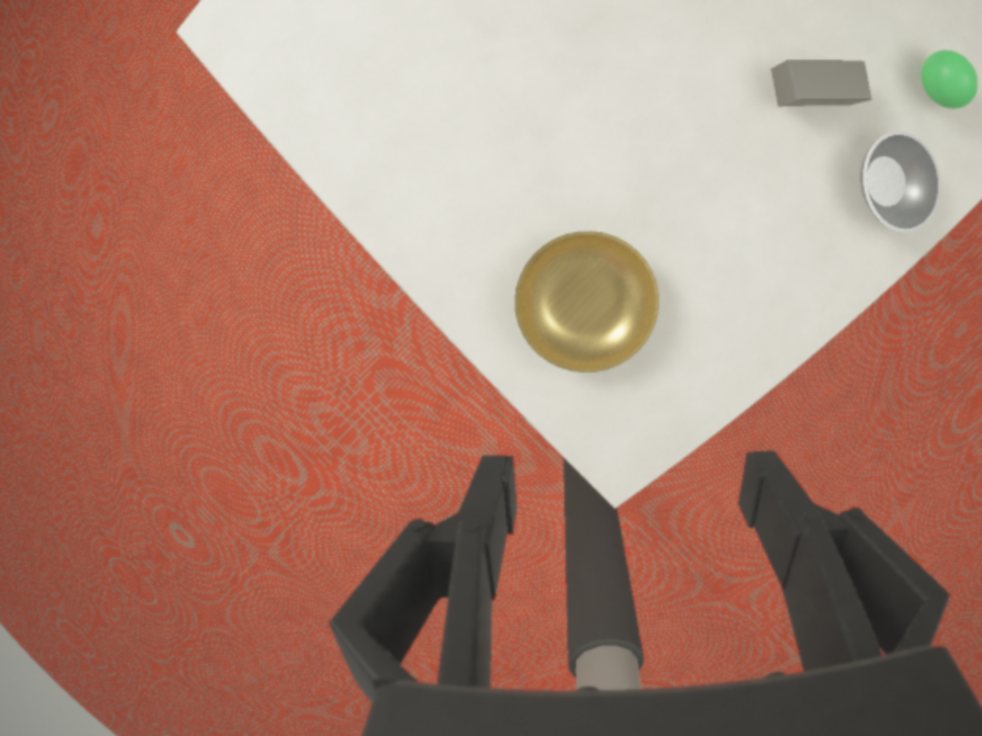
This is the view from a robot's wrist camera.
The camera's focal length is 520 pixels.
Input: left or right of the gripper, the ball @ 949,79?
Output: Right.
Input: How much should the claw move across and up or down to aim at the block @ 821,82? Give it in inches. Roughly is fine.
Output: Right: 7 inches and up: 8 inches.
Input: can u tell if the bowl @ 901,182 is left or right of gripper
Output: Right.
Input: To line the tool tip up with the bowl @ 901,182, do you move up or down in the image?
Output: Up.
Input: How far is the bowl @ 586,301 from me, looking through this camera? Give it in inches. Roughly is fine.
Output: 17 inches.
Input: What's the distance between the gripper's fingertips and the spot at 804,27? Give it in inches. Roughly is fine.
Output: 16 inches.
